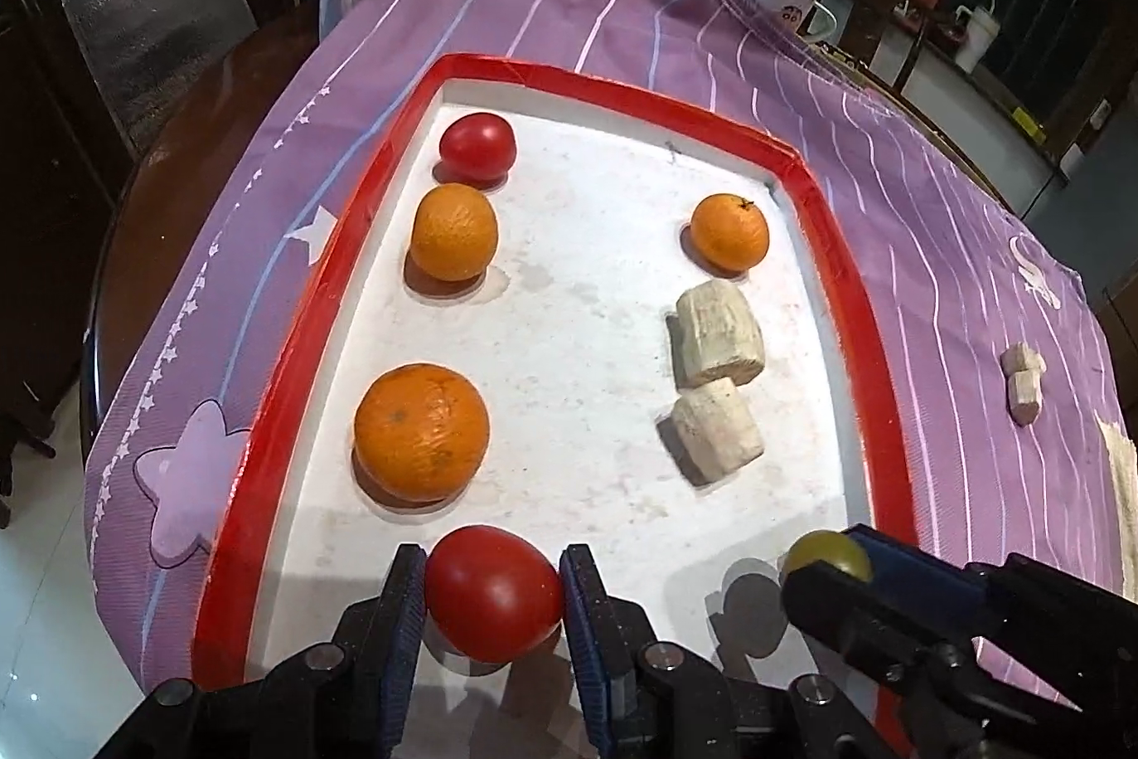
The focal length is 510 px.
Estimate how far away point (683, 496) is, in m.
0.15
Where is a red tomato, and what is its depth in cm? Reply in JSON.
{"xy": [489, 588], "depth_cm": 10.6}
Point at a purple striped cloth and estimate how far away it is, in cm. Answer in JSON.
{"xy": [300, 165], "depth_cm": 20.1}
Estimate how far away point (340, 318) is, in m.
0.16
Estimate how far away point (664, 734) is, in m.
0.06
